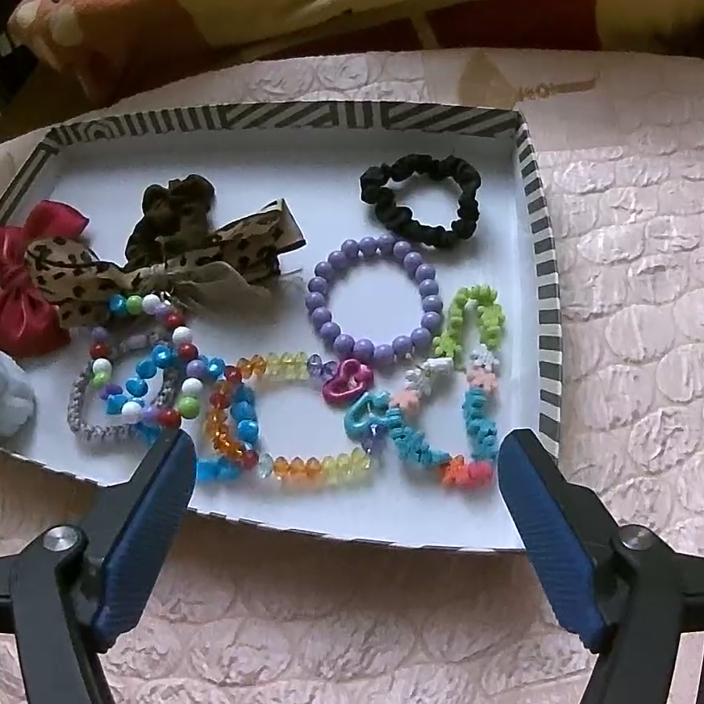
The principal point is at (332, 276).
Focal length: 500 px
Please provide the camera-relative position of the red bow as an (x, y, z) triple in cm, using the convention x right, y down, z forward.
(-18.1, 0.8, 23.8)
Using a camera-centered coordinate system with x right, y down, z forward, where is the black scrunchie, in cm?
(2.8, -4.4, 24.8)
